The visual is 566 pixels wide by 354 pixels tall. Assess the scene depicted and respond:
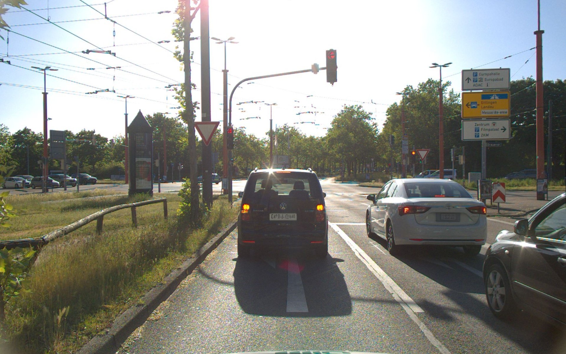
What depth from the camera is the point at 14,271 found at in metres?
4.10

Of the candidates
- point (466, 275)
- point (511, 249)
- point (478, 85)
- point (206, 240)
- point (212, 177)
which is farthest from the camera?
point (212, 177)

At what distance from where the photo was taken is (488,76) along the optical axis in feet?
74.8

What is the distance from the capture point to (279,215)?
8.57m

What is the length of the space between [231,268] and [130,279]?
2070 mm

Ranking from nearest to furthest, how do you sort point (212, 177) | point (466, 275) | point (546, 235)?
point (546, 235) → point (466, 275) → point (212, 177)

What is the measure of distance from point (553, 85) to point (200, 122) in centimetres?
6424

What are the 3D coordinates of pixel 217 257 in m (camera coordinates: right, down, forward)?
(-1.33, 1.49, 8.99)

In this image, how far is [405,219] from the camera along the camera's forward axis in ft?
29.1

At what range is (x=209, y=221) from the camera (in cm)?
1326

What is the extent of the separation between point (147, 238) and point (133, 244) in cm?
34

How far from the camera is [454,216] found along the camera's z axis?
870cm

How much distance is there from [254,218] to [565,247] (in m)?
5.23

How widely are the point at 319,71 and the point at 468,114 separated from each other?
9326 mm

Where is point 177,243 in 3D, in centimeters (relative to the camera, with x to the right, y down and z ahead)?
(-214, 129, 927)

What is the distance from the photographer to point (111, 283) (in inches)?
214

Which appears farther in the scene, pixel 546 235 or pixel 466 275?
pixel 466 275

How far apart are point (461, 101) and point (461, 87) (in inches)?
23.8

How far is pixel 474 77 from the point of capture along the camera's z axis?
22.9 meters

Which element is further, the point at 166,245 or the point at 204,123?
the point at 204,123

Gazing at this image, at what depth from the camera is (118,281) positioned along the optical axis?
19.2ft

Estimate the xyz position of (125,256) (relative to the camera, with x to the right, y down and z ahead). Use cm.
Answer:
(-245, 118, 717)

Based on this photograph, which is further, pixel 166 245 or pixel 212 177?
pixel 212 177
